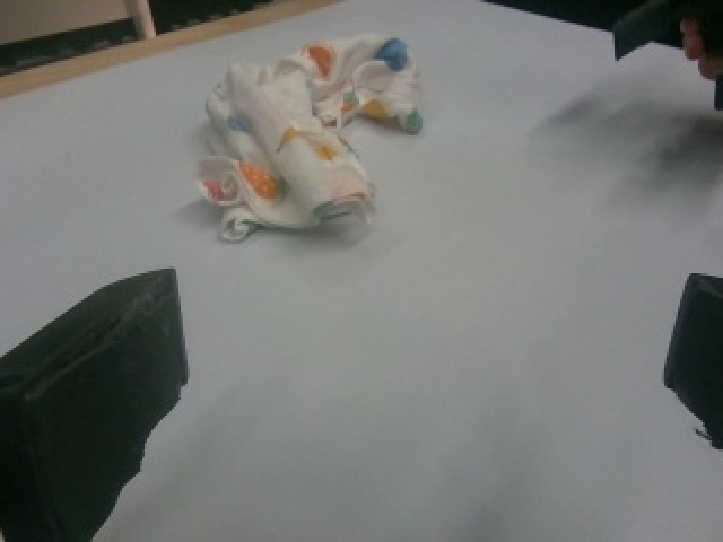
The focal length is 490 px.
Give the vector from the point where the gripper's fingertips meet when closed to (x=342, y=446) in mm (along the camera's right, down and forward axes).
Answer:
(-21, 55, 62)

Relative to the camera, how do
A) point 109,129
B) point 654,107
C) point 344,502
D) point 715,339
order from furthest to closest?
point 654,107, point 109,129, point 344,502, point 715,339

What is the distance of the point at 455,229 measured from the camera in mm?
266

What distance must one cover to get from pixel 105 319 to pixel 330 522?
0.116 metres

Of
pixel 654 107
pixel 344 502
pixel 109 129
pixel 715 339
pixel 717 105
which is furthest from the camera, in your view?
pixel 654 107

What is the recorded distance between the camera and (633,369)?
20.1 centimetres

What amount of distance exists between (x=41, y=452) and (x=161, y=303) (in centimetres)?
2.8

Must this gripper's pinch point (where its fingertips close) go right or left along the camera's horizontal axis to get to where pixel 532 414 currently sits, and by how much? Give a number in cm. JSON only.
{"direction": "right", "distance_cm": 5.2}

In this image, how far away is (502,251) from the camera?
0.254 m

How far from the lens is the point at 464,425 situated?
18.1cm

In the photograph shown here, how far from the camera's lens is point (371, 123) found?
0.352m

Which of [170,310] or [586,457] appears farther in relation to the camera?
[586,457]

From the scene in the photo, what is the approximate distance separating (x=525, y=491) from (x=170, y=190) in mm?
237

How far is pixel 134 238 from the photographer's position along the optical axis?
0.254 metres

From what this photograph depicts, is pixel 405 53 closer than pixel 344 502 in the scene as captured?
No

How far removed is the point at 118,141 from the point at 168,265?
0.134 metres

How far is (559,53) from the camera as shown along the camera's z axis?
470mm

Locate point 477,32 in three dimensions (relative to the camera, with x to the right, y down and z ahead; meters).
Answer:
(0.122, -0.249, 0.506)

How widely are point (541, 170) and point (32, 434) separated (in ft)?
1.018

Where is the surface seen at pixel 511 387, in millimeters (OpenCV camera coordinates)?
(60, 47, 194)

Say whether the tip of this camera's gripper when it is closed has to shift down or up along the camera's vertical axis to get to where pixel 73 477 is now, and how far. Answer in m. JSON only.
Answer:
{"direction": "down", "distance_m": 0.018}

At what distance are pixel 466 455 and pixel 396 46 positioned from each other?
0.938 feet

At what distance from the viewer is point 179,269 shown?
238mm

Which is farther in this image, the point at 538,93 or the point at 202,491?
the point at 538,93

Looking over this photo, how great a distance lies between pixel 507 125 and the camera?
0.358 metres

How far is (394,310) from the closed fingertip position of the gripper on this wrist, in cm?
11.0

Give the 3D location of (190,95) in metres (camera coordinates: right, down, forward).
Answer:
(-0.129, -0.133, 0.375)
